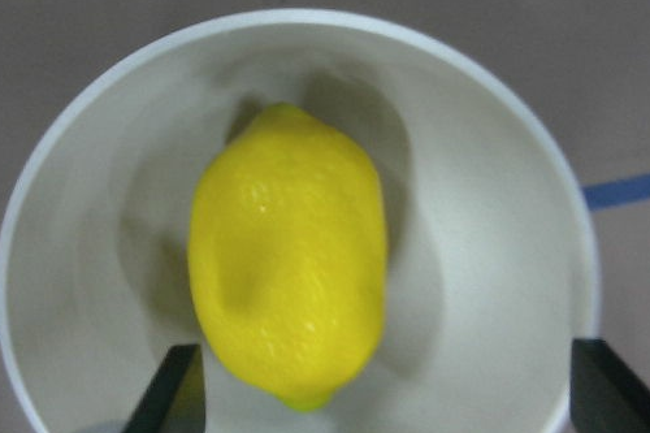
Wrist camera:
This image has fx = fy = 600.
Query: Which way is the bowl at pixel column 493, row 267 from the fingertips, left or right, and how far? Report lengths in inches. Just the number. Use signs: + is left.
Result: -1.5
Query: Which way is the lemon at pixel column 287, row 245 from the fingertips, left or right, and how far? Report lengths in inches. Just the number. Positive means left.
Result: 1.0
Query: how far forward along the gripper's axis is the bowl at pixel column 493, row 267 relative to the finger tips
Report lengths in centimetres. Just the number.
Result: 3.6
